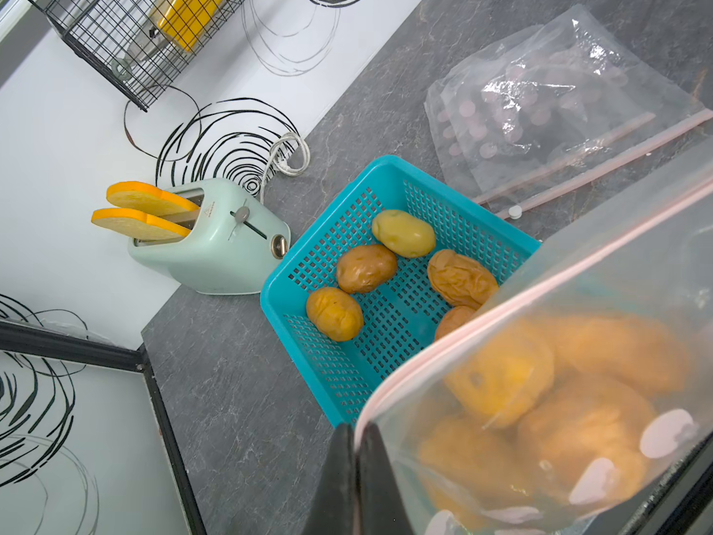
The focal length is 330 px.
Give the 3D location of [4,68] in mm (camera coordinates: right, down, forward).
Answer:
(-456, -241, 414)

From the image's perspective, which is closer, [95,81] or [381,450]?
[381,450]

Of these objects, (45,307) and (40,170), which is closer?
(40,170)

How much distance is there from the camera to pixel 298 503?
0.424 metres

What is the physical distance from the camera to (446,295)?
1.328 feet

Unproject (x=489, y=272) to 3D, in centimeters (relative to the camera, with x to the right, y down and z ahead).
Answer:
(15.6, 0.5, 38.4)

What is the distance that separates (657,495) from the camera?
298 millimetres

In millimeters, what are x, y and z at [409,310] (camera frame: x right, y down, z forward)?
(73, 56, 452)

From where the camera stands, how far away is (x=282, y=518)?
16.77 inches

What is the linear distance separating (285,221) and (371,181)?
24.6 centimetres

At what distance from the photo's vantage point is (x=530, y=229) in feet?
1.396

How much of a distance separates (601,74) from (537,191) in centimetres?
18.7

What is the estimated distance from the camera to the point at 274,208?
2.182 ft

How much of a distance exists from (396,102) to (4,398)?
78.2 cm

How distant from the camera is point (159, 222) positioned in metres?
0.458

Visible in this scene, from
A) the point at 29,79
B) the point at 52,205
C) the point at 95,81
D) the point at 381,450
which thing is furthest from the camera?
the point at 52,205

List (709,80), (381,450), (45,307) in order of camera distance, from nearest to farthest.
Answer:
(381,450), (709,80), (45,307)

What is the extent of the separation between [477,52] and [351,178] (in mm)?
298

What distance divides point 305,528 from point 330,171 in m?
0.616

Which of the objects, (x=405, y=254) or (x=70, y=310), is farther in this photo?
(x=70, y=310)

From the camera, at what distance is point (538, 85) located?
1.518 feet

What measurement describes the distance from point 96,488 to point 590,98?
0.878m

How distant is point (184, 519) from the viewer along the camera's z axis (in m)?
0.531
